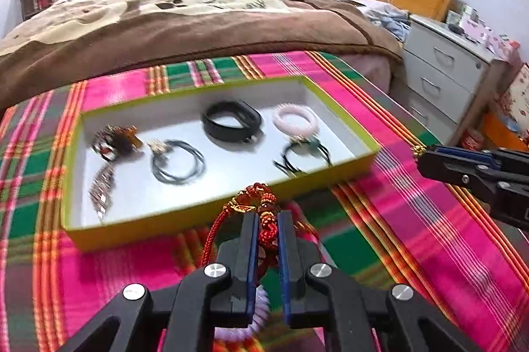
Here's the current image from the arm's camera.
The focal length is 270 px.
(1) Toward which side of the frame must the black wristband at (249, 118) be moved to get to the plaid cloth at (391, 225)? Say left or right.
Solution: right
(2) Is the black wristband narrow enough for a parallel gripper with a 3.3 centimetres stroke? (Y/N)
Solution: N
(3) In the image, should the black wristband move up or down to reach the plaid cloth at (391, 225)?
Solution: down
